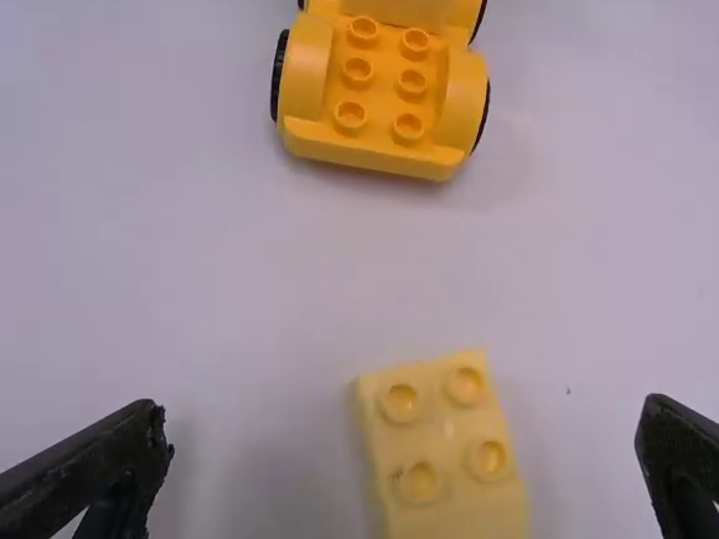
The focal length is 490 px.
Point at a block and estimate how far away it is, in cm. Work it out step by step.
Pixel: (444, 480)
Edge pixels: (370, 467), (511, 441)
Size in pixels = √((511 − 370)² + (467 − 441)²) = 143 px
True size ≈ 3.3 cm
Depth = focal length × true size ÷ size in pixels = 490 × 3.3 ÷ 143 = 11.3 cm
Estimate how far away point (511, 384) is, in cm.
13.6
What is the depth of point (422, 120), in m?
0.134
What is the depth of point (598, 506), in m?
0.128
